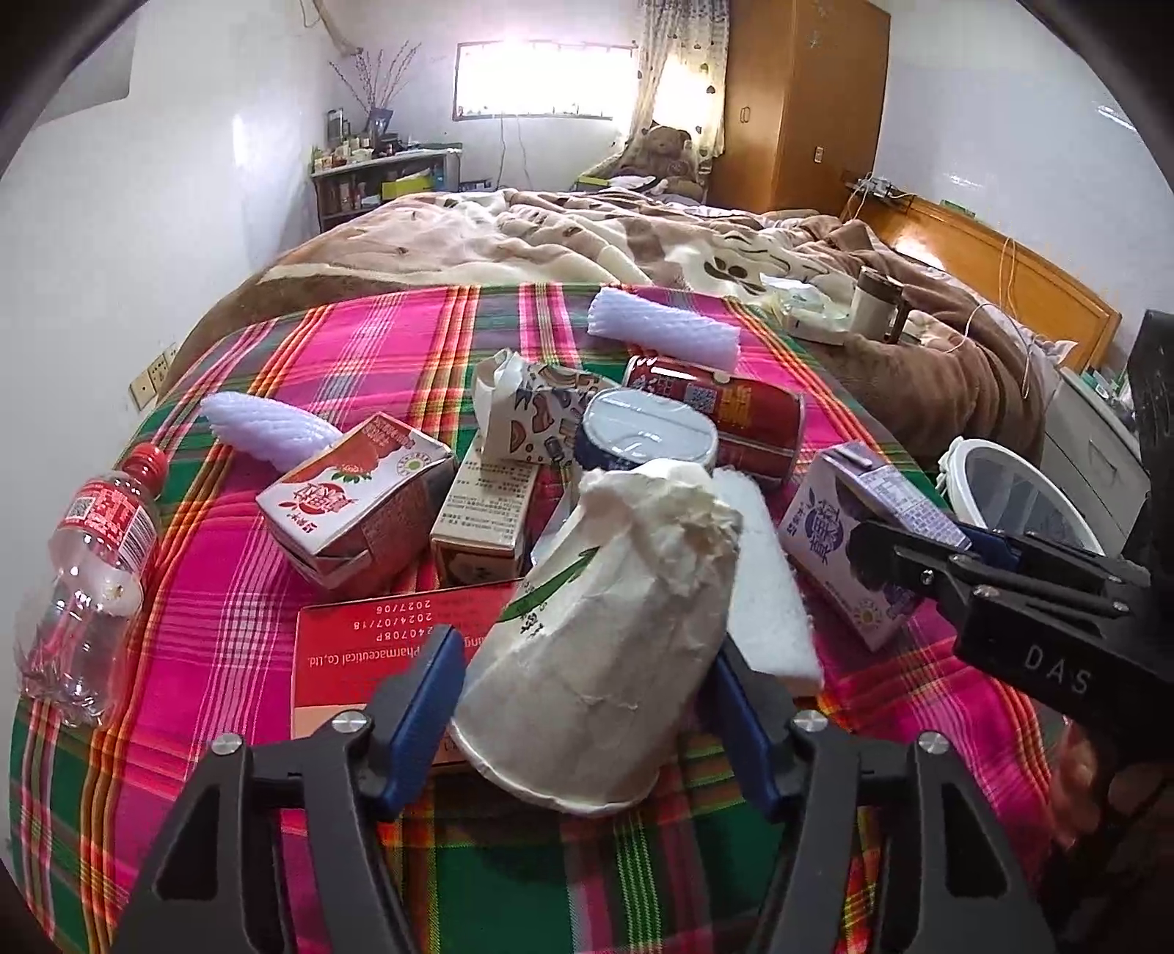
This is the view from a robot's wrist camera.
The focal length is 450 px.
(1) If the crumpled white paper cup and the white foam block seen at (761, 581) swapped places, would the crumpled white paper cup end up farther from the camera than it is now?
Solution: yes
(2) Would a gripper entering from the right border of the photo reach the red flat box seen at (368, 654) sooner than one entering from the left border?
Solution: no
